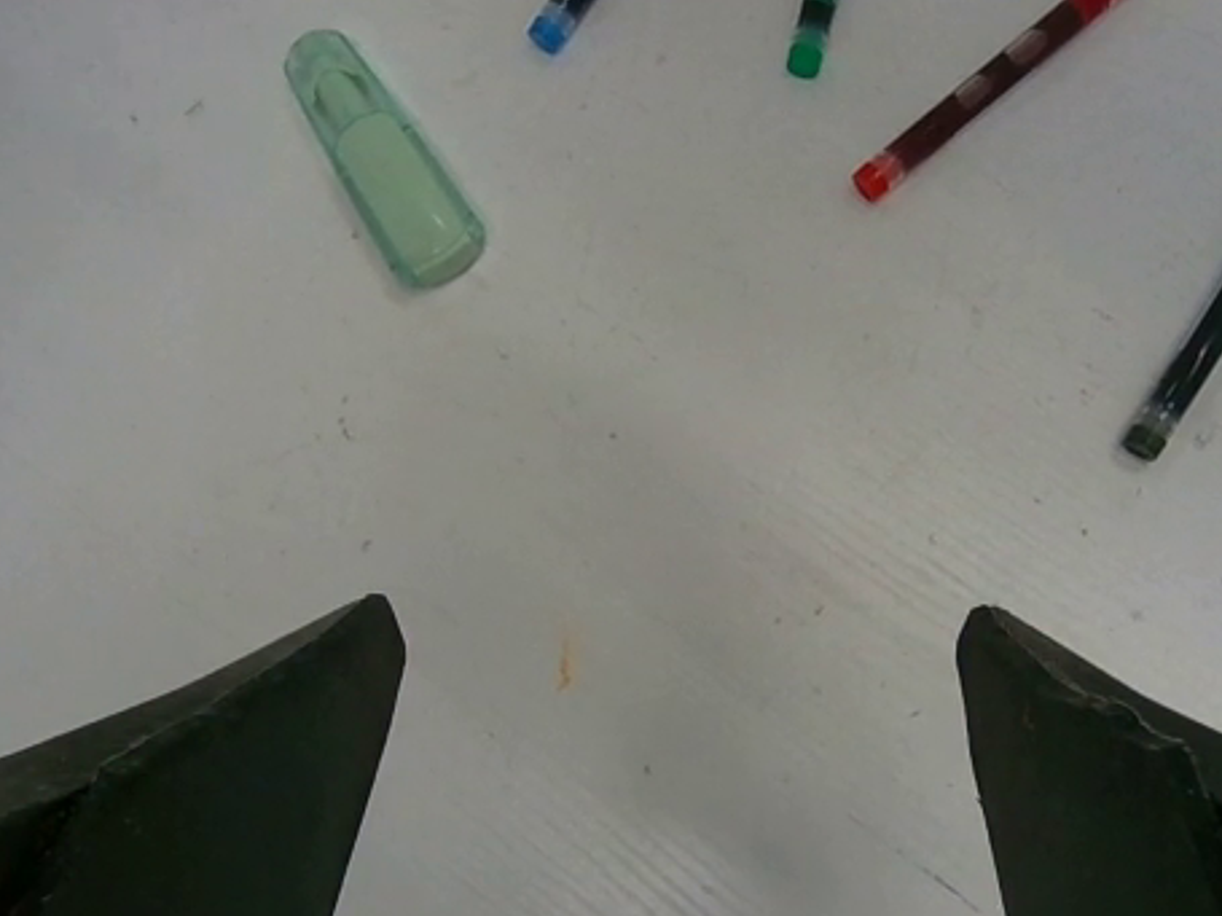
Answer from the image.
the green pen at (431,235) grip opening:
1 inch
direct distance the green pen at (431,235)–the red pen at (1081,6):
7 inches
